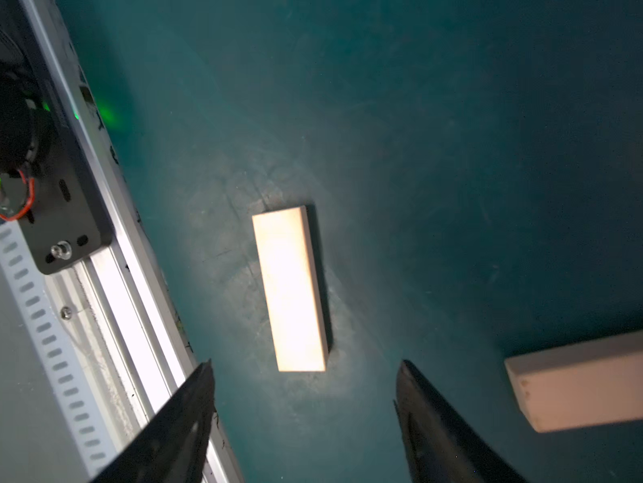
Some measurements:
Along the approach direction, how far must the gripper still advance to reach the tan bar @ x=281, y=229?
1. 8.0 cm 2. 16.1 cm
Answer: 1. 8.0 cm
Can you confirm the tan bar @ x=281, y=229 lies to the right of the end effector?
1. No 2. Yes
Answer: 1. No
